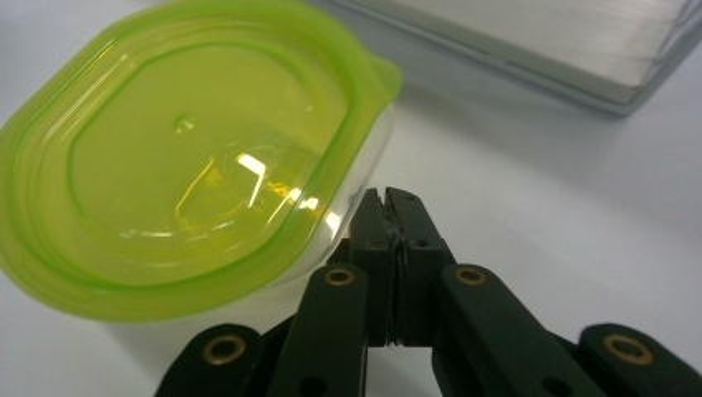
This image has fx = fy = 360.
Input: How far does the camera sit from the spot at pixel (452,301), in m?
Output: It's roughly 0.065 m from the lens.
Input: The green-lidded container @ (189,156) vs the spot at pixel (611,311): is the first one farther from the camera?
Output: yes
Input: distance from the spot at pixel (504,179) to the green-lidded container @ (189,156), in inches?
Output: I'd say 5.5 in.
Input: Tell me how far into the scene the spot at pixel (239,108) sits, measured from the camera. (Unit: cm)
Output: 17.5 cm or so.
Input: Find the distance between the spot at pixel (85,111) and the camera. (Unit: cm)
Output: 18.8 cm, roughly.
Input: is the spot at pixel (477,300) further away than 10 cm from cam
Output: no
